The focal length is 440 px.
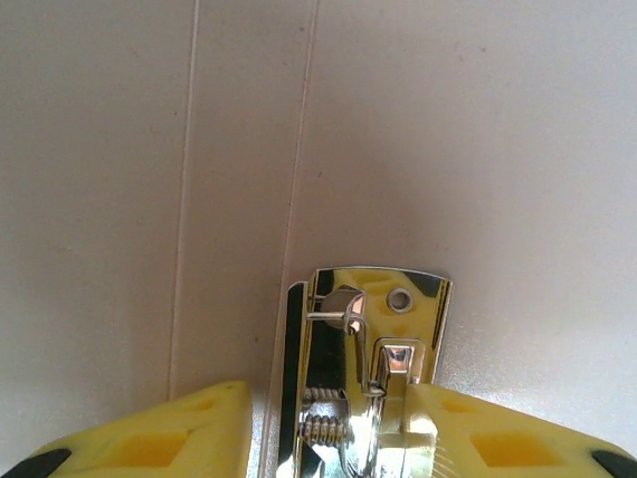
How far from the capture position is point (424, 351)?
3.66 inches

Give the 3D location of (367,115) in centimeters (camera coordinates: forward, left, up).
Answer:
(8.4, -0.9, 2.3)

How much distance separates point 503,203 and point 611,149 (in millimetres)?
26

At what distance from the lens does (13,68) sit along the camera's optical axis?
76 mm

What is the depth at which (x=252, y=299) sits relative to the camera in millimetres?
88

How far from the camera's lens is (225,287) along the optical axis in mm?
87

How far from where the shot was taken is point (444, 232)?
0.09 meters

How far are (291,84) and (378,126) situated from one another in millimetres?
18

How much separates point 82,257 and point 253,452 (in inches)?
2.14

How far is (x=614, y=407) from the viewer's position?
10.5 cm

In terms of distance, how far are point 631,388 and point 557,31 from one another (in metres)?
0.08

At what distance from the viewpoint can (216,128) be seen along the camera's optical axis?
0.268 feet

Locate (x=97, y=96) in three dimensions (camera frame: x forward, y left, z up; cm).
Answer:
(7.8, 3.9, 2.5)

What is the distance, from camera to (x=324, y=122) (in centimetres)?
8.4

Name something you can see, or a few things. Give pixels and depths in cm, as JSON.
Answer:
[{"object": "shiny metal spring clip", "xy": [363, 342], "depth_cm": 9.2}]
